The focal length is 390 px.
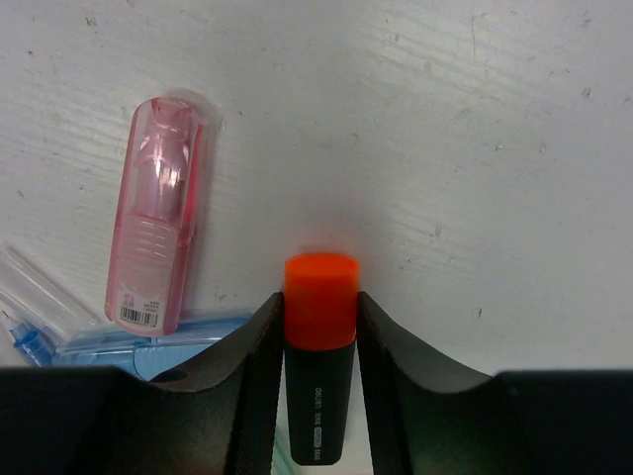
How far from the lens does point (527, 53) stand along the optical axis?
0.113 meters

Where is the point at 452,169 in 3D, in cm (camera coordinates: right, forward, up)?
(4.2, 12.9, 2.4)

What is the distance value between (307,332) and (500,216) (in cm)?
8.0

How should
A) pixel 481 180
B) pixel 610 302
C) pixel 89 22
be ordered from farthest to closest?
1. pixel 610 302
2. pixel 481 180
3. pixel 89 22

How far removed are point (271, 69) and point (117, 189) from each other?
6.6 centimetres

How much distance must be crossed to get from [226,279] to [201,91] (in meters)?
0.067

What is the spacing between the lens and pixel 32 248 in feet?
0.460

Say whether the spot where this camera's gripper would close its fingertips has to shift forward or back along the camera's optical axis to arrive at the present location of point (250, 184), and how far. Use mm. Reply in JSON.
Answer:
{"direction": "back", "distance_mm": 19}

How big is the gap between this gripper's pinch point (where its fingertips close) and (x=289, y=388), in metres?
0.040

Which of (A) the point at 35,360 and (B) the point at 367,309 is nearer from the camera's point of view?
(B) the point at 367,309

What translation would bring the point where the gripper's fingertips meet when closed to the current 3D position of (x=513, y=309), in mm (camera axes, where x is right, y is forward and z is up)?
(77, 5, -8)

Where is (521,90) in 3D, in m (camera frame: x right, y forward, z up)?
(0.060, 0.118, 0.047)

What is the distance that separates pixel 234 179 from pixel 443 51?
75 millimetres

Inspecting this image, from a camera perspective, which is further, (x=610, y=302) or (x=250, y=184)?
(x=610, y=302)

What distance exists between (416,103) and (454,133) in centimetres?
1.6

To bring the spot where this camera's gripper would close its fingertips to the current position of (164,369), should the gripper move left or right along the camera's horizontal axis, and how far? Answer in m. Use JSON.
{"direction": "left", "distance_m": 0.060}

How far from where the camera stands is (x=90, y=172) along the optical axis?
0.128 m

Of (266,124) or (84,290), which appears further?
(84,290)

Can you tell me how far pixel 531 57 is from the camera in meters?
0.114

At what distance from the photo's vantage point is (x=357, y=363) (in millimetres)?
164

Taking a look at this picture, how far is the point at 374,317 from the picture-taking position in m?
0.117

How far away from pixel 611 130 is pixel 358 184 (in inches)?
3.26

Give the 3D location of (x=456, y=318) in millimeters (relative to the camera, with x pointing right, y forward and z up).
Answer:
(53, 156, -30)

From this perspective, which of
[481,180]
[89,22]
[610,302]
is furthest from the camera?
[610,302]

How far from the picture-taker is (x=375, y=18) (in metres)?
0.109

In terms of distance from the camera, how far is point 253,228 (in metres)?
0.138

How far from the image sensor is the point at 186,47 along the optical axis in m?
0.112
